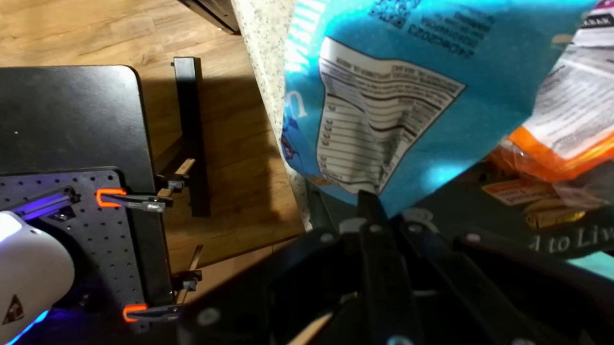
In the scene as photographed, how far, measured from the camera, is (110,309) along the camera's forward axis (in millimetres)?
631

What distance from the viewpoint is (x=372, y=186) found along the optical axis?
6.06 inches

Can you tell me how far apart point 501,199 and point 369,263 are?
0.931ft

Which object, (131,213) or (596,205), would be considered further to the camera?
(131,213)

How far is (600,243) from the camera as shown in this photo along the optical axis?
12.56 inches

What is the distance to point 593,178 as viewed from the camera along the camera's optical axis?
303 millimetres

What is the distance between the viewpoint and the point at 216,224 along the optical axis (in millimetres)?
1480

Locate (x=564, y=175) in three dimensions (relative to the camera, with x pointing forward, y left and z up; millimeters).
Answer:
(309, -223, -2)

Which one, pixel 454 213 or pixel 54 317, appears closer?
pixel 454 213

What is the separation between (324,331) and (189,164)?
0.698 meters

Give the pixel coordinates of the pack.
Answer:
(393, 109)

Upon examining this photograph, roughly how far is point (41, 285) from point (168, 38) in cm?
101.2

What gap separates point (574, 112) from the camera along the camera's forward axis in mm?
333

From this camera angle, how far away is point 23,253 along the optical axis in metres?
0.494

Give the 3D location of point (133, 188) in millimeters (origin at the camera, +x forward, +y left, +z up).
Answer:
(567, 284, -24)

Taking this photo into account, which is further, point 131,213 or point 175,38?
point 175,38

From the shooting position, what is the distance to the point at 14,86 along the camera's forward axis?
504mm

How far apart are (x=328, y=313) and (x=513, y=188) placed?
0.970 ft
